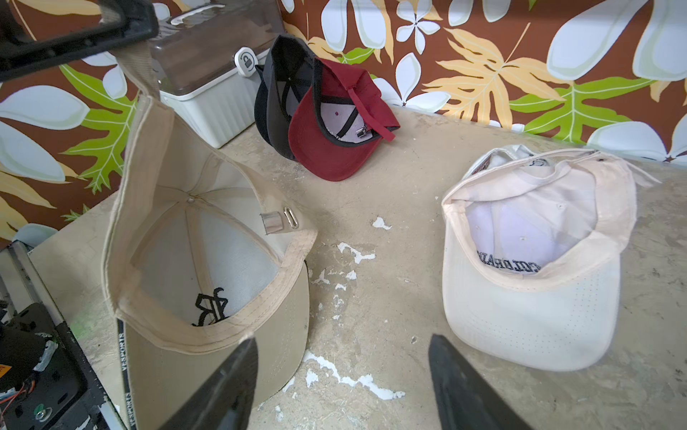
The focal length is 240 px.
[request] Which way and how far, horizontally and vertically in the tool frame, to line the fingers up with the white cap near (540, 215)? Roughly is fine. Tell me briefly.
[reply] Shift 0.28m to the right and 0.07m down.
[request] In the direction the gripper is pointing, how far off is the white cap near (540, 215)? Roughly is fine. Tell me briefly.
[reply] Estimated 0.25m.
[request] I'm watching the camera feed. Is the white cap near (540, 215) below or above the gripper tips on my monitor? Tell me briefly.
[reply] In the photo, the white cap near (540, 215) is above the gripper tips.
